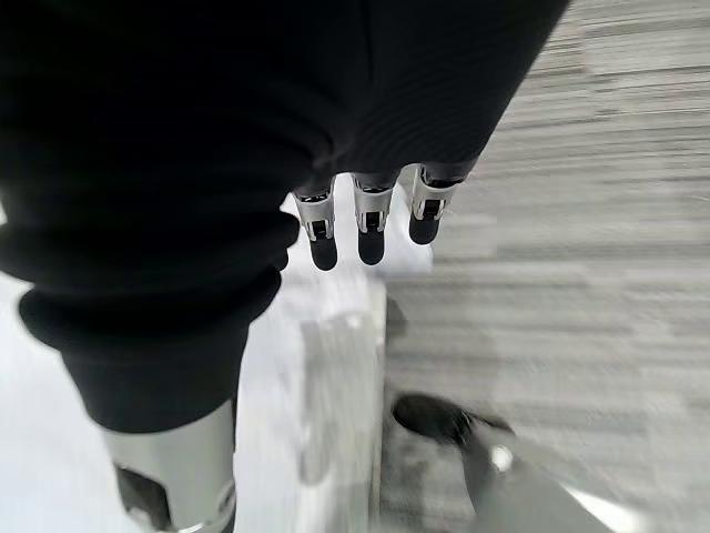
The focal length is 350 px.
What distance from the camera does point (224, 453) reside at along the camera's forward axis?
2.89 inches

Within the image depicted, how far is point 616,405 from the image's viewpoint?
574 mm

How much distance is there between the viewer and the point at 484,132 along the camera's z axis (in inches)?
3.51

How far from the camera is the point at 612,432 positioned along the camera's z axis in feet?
1.85

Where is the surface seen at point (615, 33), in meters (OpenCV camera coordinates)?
(0.680, -0.613, 0.849)

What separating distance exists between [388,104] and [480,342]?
2.115 feet

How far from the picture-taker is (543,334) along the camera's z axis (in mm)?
627

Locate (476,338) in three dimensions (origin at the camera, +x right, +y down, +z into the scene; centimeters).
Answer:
(25.5, 10.1, 64.7)

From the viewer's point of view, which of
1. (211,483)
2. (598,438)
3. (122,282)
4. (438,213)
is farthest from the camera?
(598,438)

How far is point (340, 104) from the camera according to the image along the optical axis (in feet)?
0.20

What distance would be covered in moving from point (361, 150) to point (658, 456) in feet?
2.45

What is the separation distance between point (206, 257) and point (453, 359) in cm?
65.3

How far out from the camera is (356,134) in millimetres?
73

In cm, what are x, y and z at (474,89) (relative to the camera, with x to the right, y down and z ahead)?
(2.7, -3.9, 7.0)

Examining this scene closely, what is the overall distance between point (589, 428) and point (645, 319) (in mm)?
216

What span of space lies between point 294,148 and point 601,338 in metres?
0.73

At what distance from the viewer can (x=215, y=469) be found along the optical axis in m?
0.07

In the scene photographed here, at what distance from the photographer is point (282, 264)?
0.265ft

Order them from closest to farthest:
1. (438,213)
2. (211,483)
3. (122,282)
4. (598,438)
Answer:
1. (122,282)
2. (211,483)
3. (438,213)
4. (598,438)

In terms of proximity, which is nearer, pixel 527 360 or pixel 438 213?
pixel 438 213

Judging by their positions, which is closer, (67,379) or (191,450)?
(191,450)
